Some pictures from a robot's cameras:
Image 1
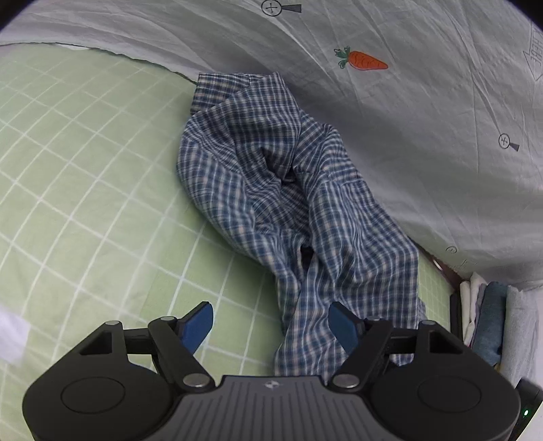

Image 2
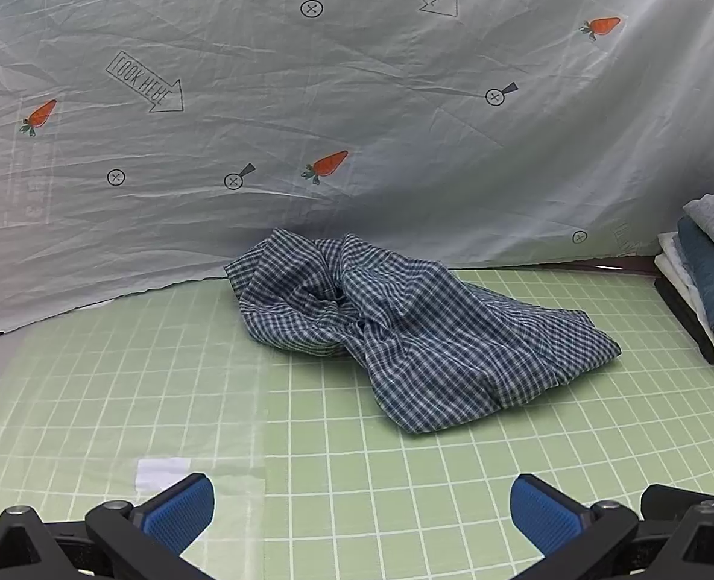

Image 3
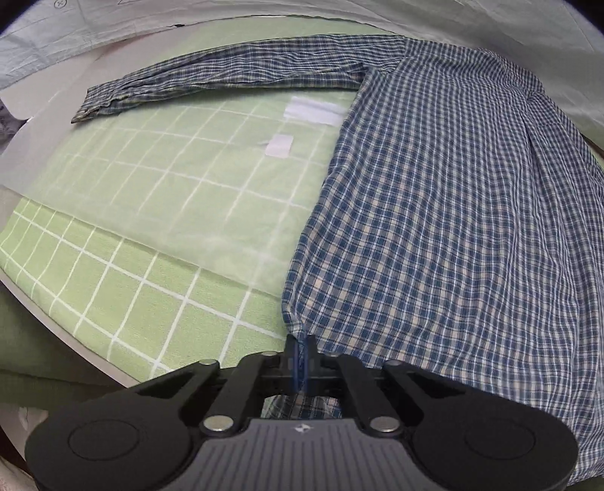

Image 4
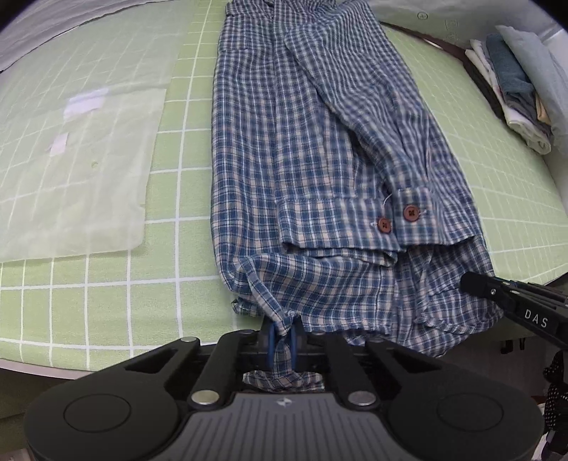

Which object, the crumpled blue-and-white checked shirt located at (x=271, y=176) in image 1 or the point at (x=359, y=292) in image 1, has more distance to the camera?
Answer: the crumpled blue-and-white checked shirt located at (x=271, y=176) in image 1
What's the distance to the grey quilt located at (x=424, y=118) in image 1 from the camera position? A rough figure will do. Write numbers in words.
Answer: thirty centimetres
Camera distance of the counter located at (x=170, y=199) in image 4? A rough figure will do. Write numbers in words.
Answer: twenty centimetres
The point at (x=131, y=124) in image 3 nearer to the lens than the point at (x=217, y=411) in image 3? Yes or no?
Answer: no
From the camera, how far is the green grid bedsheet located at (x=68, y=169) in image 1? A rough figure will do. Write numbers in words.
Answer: seventeen centimetres
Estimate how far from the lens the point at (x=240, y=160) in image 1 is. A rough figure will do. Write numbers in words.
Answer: twenty-seven centimetres
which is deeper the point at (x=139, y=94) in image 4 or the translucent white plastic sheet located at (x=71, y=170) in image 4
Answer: the point at (x=139, y=94) in image 4
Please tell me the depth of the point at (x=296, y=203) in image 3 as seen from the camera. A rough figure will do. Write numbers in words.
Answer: twenty-one centimetres
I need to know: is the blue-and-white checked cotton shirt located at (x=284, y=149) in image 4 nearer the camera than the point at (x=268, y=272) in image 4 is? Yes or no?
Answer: no
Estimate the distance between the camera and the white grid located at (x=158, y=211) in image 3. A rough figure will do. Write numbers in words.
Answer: twenty centimetres
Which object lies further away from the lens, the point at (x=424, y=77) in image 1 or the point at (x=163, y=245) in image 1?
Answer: the point at (x=424, y=77) in image 1
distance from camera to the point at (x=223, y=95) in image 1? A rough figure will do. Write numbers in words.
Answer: twenty-four centimetres
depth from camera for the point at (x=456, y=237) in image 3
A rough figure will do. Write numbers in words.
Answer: twenty-one centimetres
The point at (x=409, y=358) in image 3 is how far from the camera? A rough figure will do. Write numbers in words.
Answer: seventeen centimetres
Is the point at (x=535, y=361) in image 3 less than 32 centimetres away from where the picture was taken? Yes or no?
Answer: yes
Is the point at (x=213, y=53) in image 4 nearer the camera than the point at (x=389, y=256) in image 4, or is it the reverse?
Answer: the point at (x=389, y=256) in image 4
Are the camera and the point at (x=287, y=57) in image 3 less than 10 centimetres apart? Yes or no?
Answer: no
